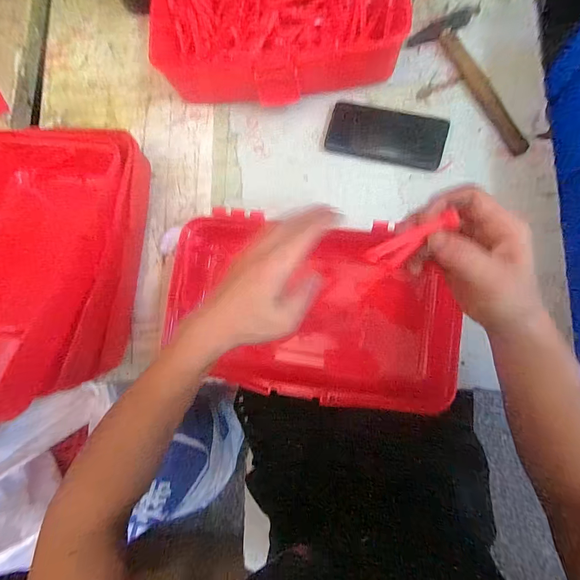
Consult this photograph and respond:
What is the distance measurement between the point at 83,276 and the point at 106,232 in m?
0.063

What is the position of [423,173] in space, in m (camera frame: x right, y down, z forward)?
(0.190, -0.166, 0.483)

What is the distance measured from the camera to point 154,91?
0.566m

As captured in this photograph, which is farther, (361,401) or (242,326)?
(361,401)

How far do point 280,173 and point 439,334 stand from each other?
1.057 ft

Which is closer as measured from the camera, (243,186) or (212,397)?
(243,186)

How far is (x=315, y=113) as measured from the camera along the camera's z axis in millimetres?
513

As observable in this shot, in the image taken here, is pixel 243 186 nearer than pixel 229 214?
No

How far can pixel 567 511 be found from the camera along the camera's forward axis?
299 mm

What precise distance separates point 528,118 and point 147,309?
24.23 inches

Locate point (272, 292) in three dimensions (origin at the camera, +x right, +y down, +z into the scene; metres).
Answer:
(-0.014, 0.002, 0.276)

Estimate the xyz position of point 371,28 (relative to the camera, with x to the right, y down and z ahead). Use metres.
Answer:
(0.114, -0.366, 0.474)

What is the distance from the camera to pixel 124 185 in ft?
1.471

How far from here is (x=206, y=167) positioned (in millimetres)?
535

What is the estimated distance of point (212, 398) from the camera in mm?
885

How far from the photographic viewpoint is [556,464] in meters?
0.303

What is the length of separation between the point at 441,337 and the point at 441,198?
0.201 meters

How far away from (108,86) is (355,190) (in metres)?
0.462

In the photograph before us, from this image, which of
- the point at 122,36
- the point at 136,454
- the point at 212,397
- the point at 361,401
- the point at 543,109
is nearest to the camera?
the point at 136,454

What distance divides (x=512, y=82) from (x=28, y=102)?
78.2 cm

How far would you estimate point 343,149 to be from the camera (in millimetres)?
506

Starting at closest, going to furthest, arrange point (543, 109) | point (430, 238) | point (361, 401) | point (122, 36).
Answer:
point (430, 238)
point (361, 401)
point (543, 109)
point (122, 36)

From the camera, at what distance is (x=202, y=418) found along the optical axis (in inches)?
33.63
